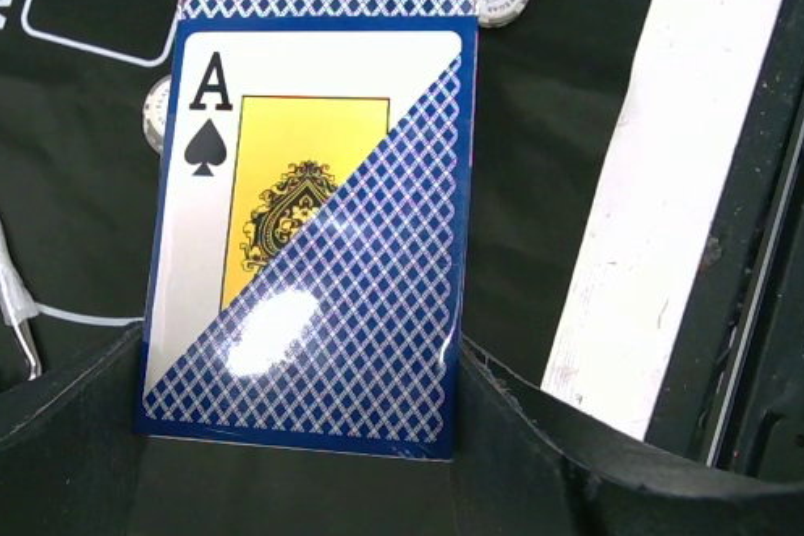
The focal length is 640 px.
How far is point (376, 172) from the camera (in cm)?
13.4
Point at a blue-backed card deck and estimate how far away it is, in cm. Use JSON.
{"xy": [304, 329], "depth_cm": 12.8}
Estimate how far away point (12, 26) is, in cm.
37.3
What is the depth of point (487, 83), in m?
0.34
